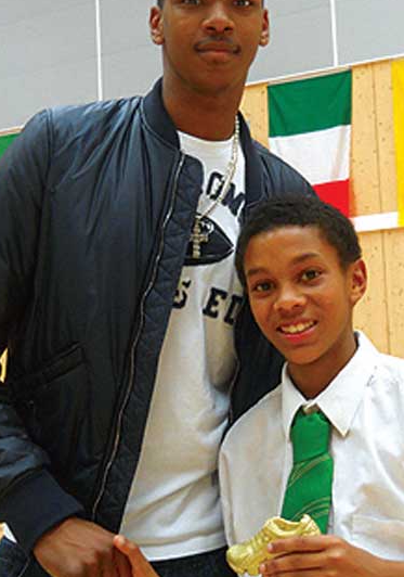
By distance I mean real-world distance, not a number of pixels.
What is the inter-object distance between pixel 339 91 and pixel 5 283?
306 inches

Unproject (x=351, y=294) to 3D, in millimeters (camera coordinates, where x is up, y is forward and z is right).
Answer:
(-13, 1930, 320)

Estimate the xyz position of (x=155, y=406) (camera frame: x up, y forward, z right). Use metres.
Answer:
(-0.24, 1.82, -0.09)

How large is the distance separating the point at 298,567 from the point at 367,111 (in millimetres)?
7910

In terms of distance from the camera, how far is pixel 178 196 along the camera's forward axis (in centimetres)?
186

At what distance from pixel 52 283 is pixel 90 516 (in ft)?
1.48

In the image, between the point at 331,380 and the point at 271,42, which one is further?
the point at 271,42

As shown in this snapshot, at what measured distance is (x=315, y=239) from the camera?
1883 mm

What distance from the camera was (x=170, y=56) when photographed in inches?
75.7

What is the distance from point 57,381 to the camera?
5.73 ft

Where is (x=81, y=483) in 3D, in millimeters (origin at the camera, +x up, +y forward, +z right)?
(-368, 1720, -228)

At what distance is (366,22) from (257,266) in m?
7.82

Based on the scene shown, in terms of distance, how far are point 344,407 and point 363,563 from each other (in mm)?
322

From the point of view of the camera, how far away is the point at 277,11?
9512 millimetres

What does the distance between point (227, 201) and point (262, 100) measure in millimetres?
7718

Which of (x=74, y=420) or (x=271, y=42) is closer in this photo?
(x=74, y=420)

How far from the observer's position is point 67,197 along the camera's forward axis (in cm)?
178

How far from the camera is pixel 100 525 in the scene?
1720mm

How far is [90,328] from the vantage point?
1.73 meters

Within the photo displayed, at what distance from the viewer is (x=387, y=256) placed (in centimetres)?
875
